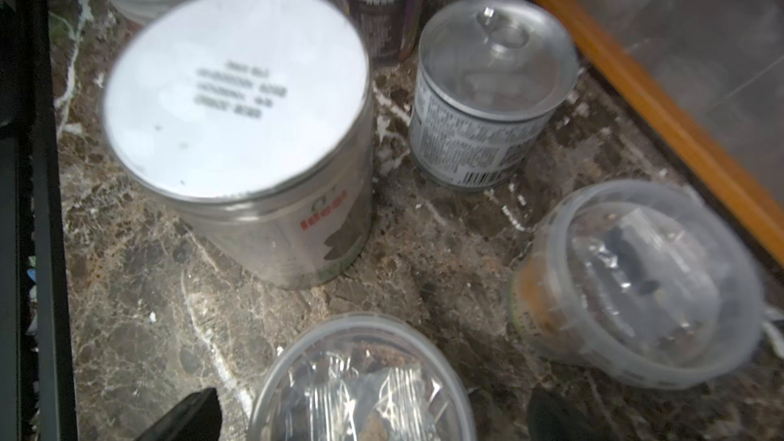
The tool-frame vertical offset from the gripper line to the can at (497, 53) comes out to 85 mm up.
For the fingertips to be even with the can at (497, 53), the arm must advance 116 mm.
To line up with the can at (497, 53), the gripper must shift right.
